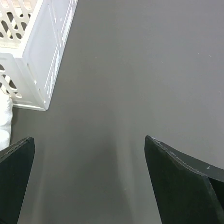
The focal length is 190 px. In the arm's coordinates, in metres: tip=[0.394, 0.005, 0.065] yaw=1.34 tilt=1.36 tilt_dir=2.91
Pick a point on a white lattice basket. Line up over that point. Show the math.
White lattice basket: pixel (3, 63)
Where the gripper would land: (89, 157)
Gap right in the image: about -0.066 m
Gap up in the image: about 0.051 m
Image right, in the arm's axes = (cos(yaw), sin(yaw)) = (cos(1.34), sin(1.34)) = (0.229, 0.973)
Image up, in the arm's axes = (-sin(yaw), cos(yaw)) = (-0.973, 0.229)
Move = gap right * image right + gap up * image up = -0.066 * (0.229, 0.973) + 0.051 * (-0.973, 0.229) = (-0.065, -0.053) m
New position = tip + move = (0.394, 0.005) + (-0.065, -0.053) = (0.329, -0.048) m
Length of the move = sqrt((-0.065)^2 + (-0.053)^2) = 0.084 m
Lined up already (within 0.02 m)? 0.084 >= 0.02, so no
